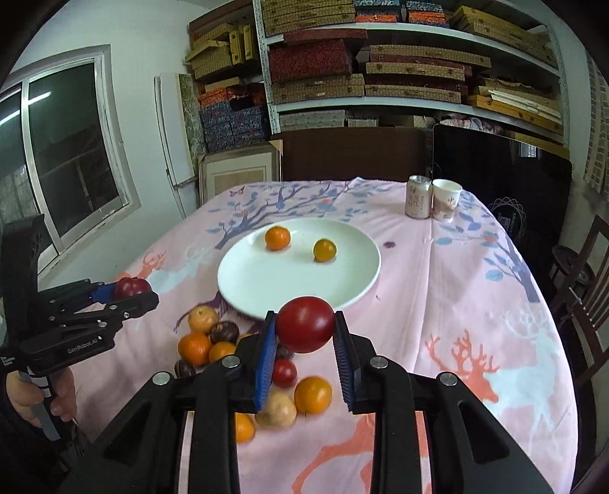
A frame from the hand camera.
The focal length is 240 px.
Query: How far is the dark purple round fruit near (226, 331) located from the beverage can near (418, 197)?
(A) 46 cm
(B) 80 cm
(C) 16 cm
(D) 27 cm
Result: (A) 46 cm
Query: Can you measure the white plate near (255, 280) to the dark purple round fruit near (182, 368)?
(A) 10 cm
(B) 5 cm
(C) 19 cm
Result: (C) 19 cm
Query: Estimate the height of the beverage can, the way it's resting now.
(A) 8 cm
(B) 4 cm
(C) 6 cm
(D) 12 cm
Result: (A) 8 cm
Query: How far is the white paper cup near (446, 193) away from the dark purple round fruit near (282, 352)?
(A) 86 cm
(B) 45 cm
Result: (B) 45 cm
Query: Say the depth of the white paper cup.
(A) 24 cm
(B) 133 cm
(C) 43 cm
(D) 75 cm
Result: (C) 43 cm
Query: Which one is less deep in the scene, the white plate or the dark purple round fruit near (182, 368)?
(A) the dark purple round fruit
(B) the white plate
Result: (A) the dark purple round fruit
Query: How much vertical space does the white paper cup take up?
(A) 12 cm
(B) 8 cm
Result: (B) 8 cm
